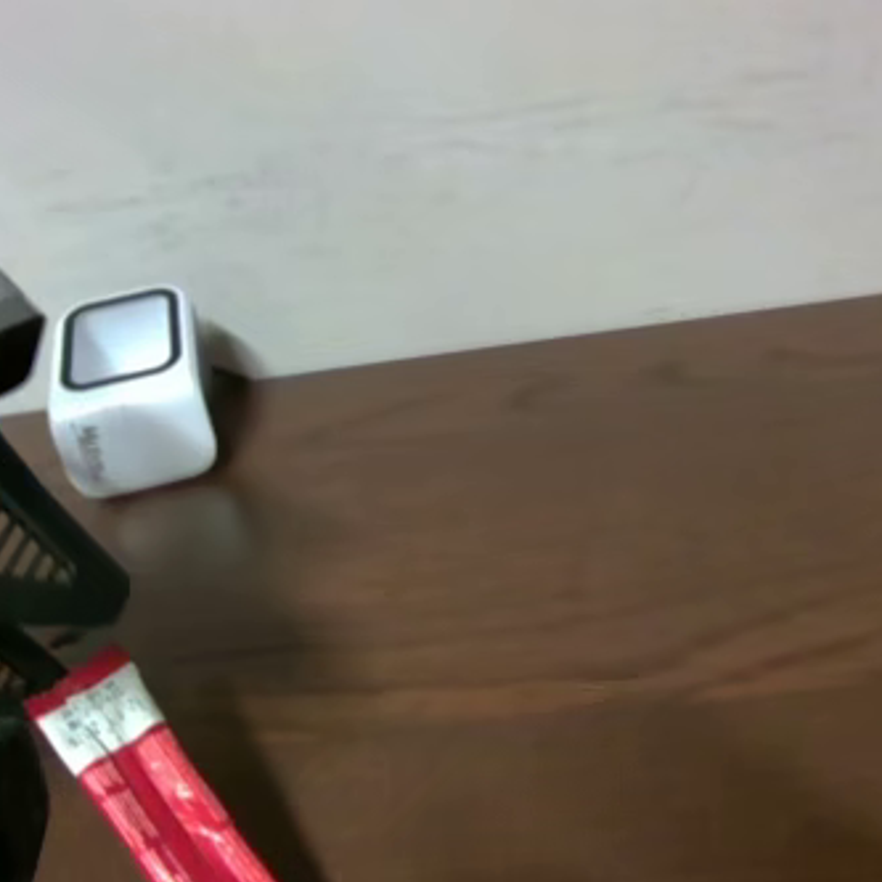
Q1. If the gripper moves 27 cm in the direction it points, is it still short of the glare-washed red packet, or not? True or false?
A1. false

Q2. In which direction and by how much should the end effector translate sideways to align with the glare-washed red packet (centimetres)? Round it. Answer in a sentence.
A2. Measured sideways from the fingers, the position of the glare-washed red packet is 11 cm left.

